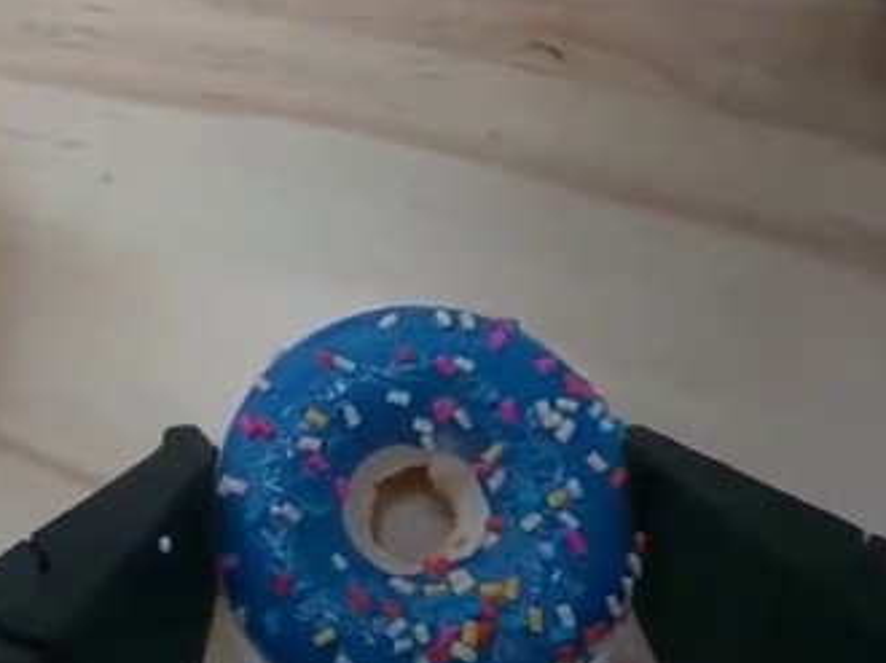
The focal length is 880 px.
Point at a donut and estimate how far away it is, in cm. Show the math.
Position in the image: (428, 645)
Edge pixels: (221, 562), (627, 494)
Apparent size = sqrt((627 - 221)**2 + (562 - 494)**2) = 412 px
Actual size ~ 4.2 cm
Distance from the camera = focal length * actual size / apparent size = 880 * 4.2 / 412 = 9.0 cm
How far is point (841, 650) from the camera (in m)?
0.065
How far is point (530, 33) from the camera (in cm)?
12.4
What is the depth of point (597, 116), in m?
0.119
